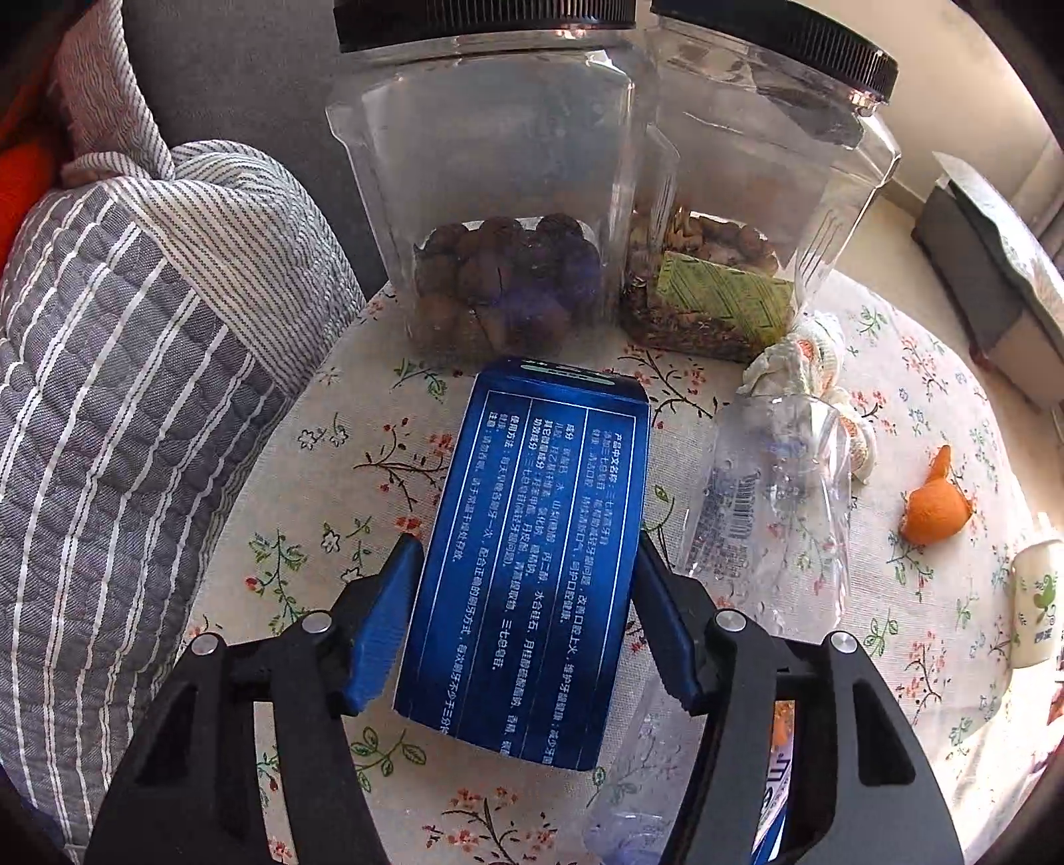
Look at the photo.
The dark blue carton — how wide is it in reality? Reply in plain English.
I'd estimate 53 mm.
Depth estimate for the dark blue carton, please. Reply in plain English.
The camera is 102 mm from the dark blue carton.
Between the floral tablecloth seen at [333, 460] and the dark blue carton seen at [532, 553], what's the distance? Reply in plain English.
About 100 mm, straight-line.
